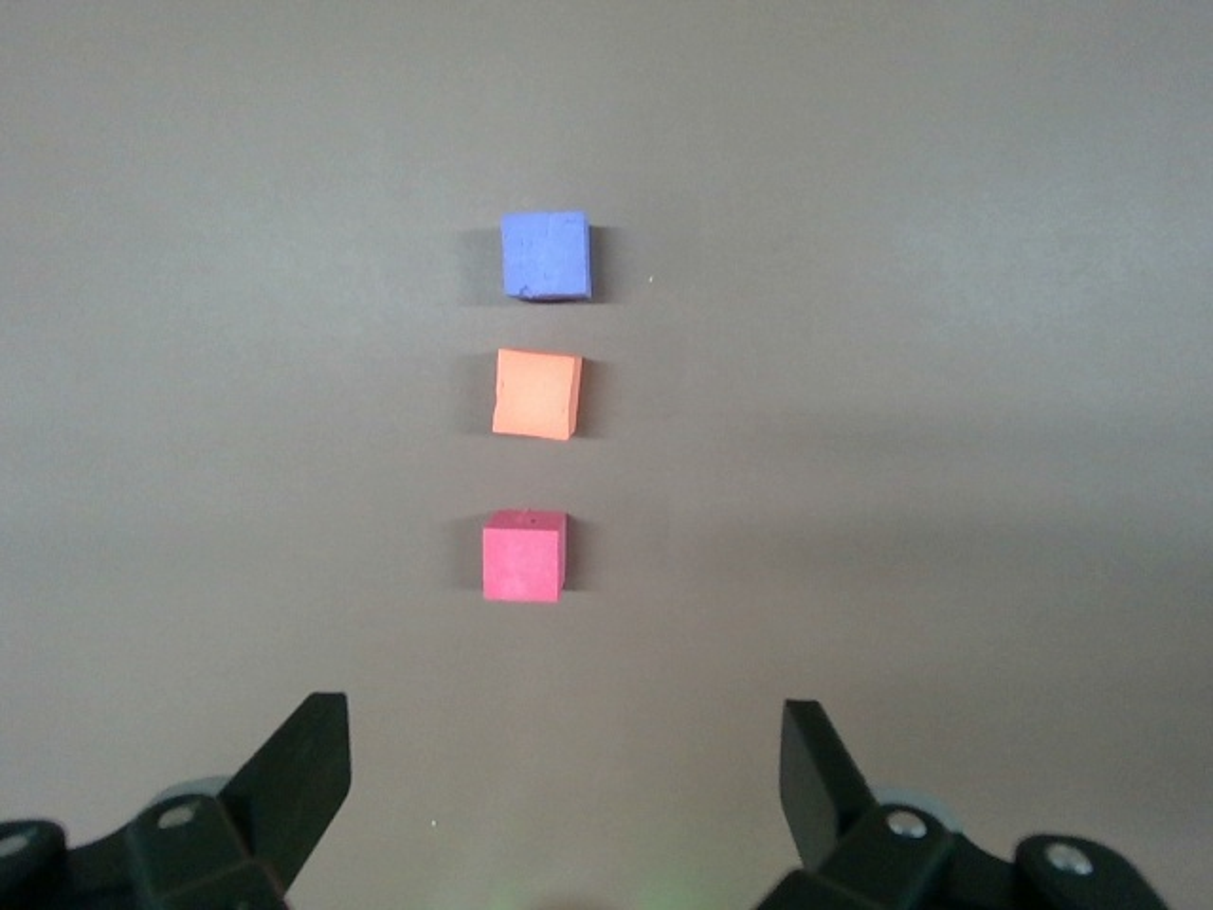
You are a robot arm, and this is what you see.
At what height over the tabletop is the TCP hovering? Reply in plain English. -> The tool tip's height over the tabletop is 46.1 cm.
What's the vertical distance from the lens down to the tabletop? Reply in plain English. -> The lens's height over the tabletop is 61.3 cm.
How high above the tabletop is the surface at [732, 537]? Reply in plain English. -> Measured up from the tabletop, the surface at [732, 537] is at 0.0 cm.
